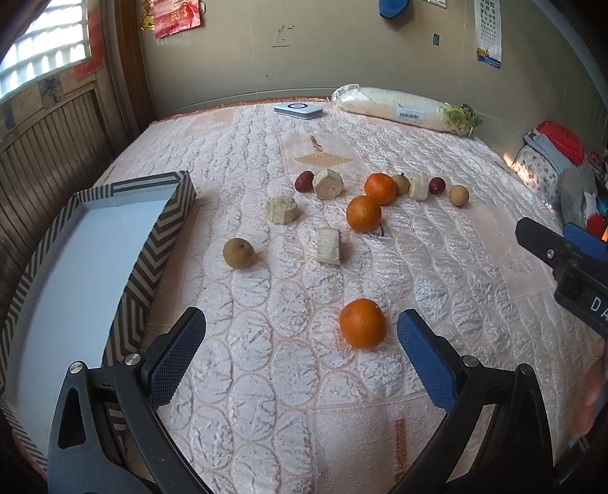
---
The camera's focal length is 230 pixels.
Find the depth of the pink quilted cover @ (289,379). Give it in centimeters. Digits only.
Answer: 12.8
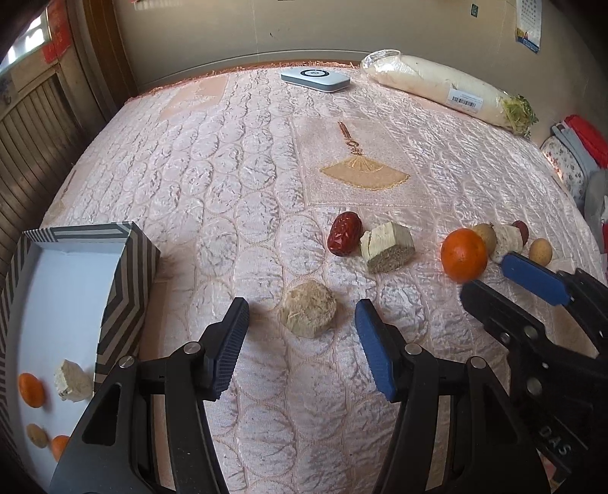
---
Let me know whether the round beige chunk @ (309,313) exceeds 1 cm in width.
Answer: Yes
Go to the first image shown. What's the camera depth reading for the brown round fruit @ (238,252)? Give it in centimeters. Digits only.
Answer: 17.1
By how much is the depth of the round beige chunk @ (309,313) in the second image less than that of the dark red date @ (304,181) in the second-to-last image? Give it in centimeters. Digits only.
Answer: 13.1
